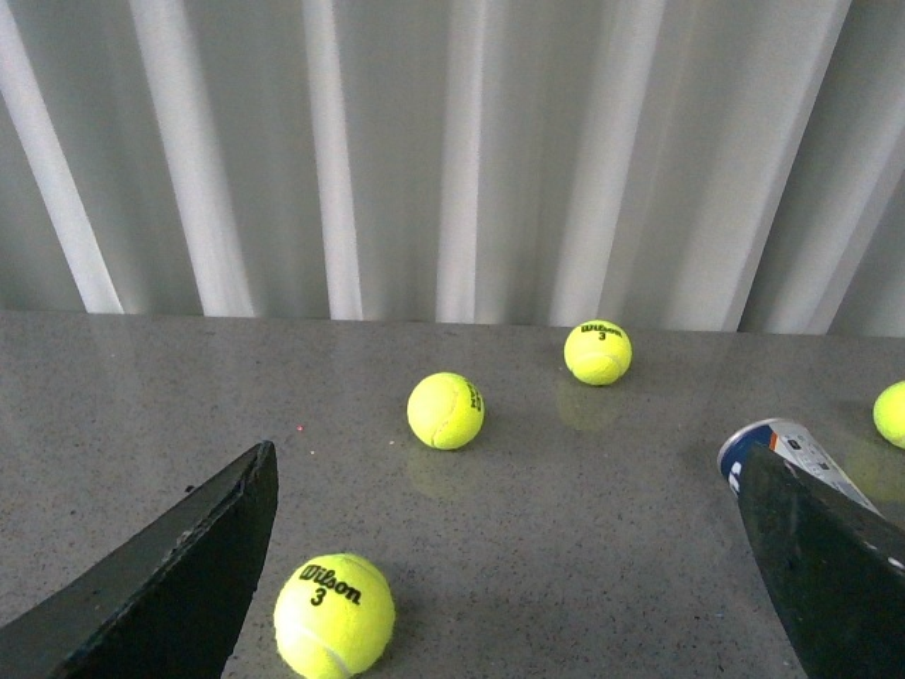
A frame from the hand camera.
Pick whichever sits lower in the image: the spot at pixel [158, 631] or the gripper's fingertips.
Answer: The spot at pixel [158, 631]
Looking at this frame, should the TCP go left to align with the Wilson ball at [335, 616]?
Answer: Yes
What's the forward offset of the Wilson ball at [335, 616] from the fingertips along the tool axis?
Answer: 114 millimetres
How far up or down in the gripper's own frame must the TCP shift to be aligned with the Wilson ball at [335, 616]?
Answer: 209 millimetres down
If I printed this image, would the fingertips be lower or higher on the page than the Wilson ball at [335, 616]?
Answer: Higher
